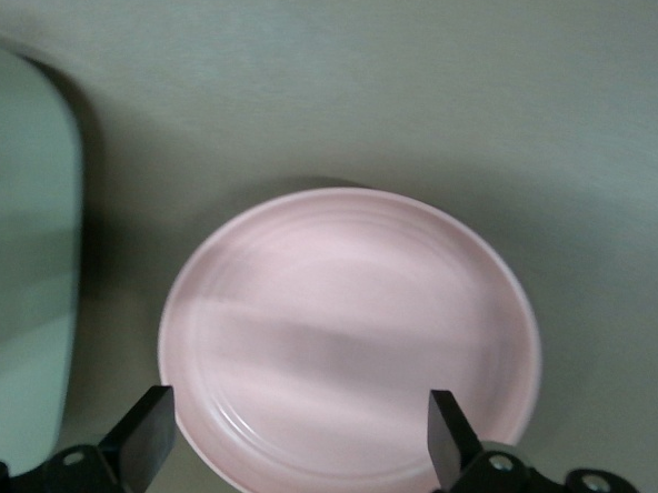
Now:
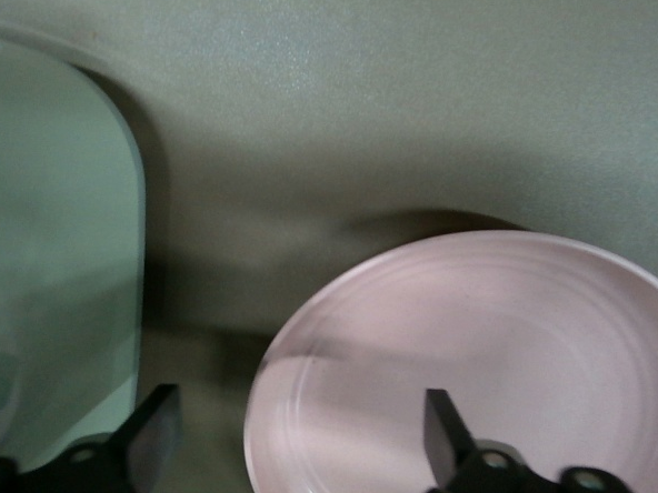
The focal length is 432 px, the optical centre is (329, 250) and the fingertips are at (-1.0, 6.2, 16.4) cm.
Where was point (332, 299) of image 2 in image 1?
[228, 244]
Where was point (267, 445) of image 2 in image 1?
[182, 370]
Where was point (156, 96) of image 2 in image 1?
[91, 82]
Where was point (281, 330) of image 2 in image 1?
[182, 269]
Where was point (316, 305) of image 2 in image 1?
[213, 249]
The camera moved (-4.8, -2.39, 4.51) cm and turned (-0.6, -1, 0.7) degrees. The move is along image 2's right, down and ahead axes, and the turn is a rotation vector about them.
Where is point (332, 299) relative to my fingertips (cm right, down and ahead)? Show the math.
Match in image 1: (228, 244)
Lens distortion: small
Without the rotation = (228, 244) rotated by (0.6, 1, -0.7) degrees = (236, 241)
Shift in x = 236 - 332 = -96 px
Pixels from centre = 236 - 329 = -93 px
Depth = (focal length * move right - pixels from centre * move ahead) / shift = (432 * (-4.8) - (-93) * 4.51) / (-96) = (-2073.6 - (-419.43)) / (-96) = -1654.17 / (-96) = 17.2 cm
Right of the camera = (x - centre x) * depth / focal length = (332 - 329) * 17.2 / 432 = 0.1 cm
Down from the camera = (y - centre y) * depth / focal length = (299 - 250) * 17.2 / 432 = 2.0 cm
From the fingertips = (right, down, depth) - fingertips = (0.1, 2.0, 17.2) - (-1.0, 6.2, 16.4) = (1.1, -4.2, 0.8) cm
Would closing now pinch that exact spot? no
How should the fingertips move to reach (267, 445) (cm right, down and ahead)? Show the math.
Match in image 1: (182, 370)
Lens distortion: small
Without the rotation = (182, 370) rotated by (0.6, 1, -0.7) degrees = (192, 366)
Shift in y = 366 - 445 = -79 px
Pixels from centre = 366 - 250 = 116 px
Depth = (focal length * move down - pixels from centre * move ahead) / shift = (432 * (-2.39) - 116 * 4.51) / (-79) = (-1032.48 - 523.16) / (-79) = -1555.64 / (-79) = 19.7 cm
Right of the camera ≈ -2.8 cm
Down from the camera ≈ 9.0 cm
From the fingertips = (right, down, depth) - fingertips = (-2.8, 9.0, 19.7) - (-1.0, 6.2, 16.4) = (-1.8, 2.8, 3.3) cm
Would closing now pinch that exact spot? no
